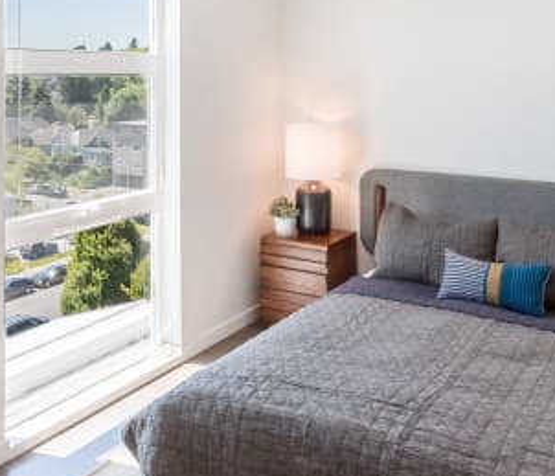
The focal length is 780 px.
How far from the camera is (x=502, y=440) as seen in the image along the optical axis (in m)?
2.20

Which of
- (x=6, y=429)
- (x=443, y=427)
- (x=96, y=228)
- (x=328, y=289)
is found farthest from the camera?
(x=328, y=289)

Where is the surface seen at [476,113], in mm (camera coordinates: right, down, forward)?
(1048, -644, 4312)

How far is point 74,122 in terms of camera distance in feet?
11.4

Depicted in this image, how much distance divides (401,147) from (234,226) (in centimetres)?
104

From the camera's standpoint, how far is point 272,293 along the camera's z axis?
464cm

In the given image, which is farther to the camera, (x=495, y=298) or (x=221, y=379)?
(x=495, y=298)

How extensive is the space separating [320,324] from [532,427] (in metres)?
1.10

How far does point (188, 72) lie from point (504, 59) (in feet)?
5.31

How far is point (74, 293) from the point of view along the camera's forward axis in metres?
3.70

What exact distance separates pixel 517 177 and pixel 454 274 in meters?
0.83

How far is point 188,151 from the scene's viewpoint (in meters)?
4.10

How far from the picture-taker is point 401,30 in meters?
4.51

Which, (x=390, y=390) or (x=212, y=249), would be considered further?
(x=212, y=249)

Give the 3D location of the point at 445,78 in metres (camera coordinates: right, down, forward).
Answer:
(0.90, -0.84, 4.39)

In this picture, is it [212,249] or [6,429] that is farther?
[212,249]

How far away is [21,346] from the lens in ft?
11.3

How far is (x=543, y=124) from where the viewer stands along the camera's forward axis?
413 cm

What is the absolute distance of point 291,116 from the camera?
4924 mm

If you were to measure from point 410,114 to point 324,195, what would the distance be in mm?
657

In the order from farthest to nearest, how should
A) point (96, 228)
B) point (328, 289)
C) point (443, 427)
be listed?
point (328, 289) → point (96, 228) → point (443, 427)

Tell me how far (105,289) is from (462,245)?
5.81 ft

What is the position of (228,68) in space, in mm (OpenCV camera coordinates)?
(-272, -906, 4404)
